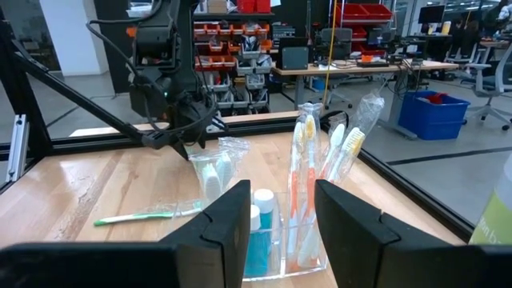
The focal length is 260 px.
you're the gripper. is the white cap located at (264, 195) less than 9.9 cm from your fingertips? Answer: no
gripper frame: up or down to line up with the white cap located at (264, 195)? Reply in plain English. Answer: You'd move down.
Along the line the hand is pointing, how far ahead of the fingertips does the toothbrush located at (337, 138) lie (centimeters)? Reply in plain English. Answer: Approx. 21.5 cm.
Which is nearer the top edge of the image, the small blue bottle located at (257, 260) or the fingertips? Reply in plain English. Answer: The fingertips are closer to the top edge than the small blue bottle located at (257, 260).
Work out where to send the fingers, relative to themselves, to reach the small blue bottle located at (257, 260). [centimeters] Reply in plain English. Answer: 1.2 cm to the left, 17.4 cm down and 13.7 cm forward.
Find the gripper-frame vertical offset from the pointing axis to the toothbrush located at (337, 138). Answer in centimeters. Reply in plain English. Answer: The gripper should go 5.2 cm down.
